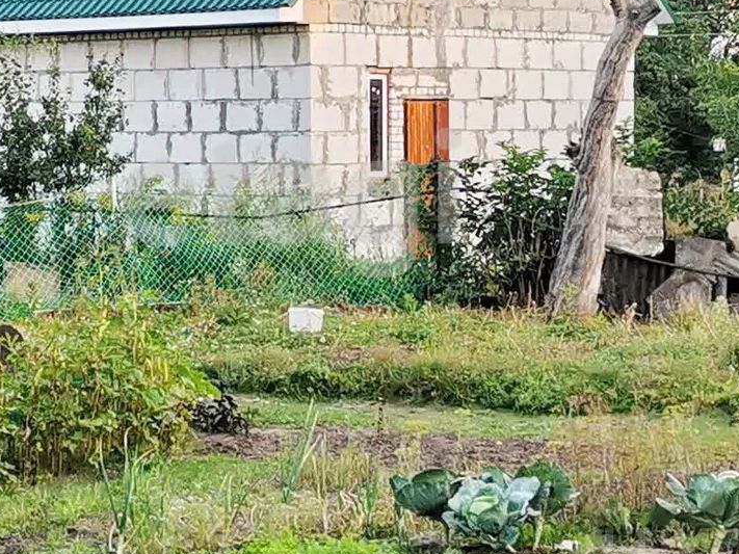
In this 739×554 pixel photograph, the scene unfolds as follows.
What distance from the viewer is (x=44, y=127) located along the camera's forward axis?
2142cm

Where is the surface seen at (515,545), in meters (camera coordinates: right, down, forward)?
(0.65, 1.20, 9.51)

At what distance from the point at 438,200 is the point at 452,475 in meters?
13.4

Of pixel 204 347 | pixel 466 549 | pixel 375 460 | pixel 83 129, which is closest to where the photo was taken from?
pixel 466 549

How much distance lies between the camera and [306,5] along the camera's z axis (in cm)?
2260

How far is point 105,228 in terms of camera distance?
20.9 meters

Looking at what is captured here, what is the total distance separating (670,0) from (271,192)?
18.4 metres

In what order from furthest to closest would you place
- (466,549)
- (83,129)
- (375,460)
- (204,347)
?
1. (83,129)
2. (204,347)
3. (375,460)
4. (466,549)

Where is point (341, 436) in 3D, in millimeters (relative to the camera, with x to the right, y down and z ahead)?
(-178, 1001, 13335)

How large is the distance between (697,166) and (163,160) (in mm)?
13953

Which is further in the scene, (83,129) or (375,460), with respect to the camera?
(83,129)

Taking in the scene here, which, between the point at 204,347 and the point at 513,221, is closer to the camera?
the point at 204,347

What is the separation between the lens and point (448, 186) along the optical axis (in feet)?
76.9

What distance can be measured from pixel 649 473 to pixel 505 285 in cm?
1114

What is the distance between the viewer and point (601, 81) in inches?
830

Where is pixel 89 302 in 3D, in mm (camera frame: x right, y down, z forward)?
(-2041, 191, 15360)

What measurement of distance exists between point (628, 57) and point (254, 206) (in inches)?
167

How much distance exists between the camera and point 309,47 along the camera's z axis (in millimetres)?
22684

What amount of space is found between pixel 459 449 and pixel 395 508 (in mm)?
2519

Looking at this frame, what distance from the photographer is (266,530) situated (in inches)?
380

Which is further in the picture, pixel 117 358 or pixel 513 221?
pixel 513 221

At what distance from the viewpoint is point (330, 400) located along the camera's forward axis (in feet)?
50.9

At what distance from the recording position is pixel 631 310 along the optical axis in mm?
19589
